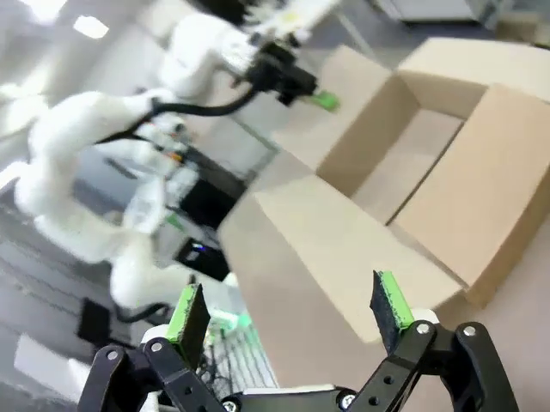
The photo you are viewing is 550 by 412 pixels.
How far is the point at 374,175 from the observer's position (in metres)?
0.593

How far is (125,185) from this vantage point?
4.653 m

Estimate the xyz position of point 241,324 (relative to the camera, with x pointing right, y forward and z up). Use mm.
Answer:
(-94, 848, -318)

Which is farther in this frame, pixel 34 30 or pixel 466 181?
pixel 34 30

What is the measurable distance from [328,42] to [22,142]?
12.684 ft

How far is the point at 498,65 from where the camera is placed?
1.131 ft

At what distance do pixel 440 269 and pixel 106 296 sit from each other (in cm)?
385.9

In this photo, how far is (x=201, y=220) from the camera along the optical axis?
195.0cm

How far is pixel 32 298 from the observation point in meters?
2.372

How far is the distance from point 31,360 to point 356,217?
1159 mm

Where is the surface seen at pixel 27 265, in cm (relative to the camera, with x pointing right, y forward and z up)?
(-267.9, 260.6, -57.2)

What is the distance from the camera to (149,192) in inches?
82.95

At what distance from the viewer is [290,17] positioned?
73.95 inches

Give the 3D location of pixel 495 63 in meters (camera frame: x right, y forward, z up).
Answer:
(0.332, 0.352, 0.225)

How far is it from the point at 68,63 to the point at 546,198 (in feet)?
13.335

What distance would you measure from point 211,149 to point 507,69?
10.516 ft

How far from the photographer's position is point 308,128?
0.576 metres

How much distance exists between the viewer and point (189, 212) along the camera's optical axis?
1.888 meters

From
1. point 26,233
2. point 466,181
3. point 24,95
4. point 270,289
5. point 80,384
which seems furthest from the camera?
point 26,233

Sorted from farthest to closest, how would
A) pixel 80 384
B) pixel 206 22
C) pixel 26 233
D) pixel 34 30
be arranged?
pixel 26 233 > pixel 34 30 > pixel 80 384 > pixel 206 22

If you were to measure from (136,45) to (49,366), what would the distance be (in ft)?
13.334

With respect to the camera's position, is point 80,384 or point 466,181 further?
point 80,384

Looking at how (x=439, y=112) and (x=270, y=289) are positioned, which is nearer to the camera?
(x=439, y=112)
